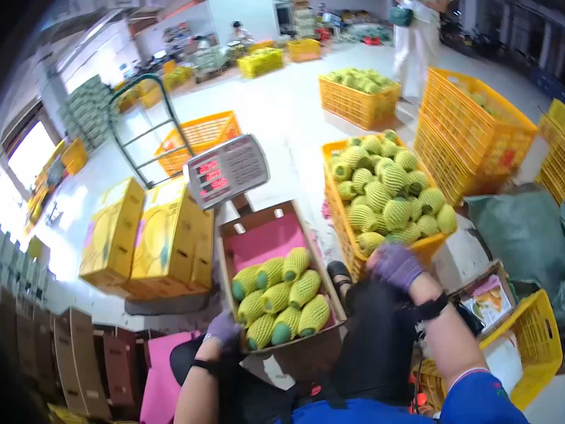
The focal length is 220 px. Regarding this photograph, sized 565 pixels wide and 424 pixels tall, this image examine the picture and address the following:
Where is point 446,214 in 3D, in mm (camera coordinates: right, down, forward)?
(529, 3, 561)

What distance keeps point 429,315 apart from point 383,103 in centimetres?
150.6

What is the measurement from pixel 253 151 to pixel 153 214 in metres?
0.50

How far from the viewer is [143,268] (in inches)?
25.30

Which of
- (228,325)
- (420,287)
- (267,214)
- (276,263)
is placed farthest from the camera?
(267,214)

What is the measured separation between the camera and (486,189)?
74.8 centimetres

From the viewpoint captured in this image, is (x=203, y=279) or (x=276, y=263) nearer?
(x=276, y=263)

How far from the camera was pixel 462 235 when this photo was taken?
81.8 centimetres

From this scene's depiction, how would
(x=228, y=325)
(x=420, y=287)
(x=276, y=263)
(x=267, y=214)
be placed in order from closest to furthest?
(x=420, y=287) < (x=228, y=325) < (x=276, y=263) < (x=267, y=214)

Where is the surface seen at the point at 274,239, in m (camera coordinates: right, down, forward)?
(-0.028, 0.091, 0.727)

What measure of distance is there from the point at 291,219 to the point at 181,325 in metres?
0.83

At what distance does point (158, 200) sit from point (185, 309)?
1.604ft

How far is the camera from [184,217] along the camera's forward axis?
30.10 inches

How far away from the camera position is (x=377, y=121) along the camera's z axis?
55.09 inches

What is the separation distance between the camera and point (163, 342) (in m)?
0.64

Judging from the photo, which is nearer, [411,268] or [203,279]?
[411,268]

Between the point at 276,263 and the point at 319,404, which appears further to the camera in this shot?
the point at 276,263

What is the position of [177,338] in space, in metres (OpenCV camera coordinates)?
(-0.416, 0.461, 0.648)

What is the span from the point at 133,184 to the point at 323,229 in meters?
0.92

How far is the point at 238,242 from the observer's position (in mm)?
746

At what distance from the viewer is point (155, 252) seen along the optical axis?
2.169 feet

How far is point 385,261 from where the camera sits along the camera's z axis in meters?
0.36

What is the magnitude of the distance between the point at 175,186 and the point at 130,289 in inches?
19.05
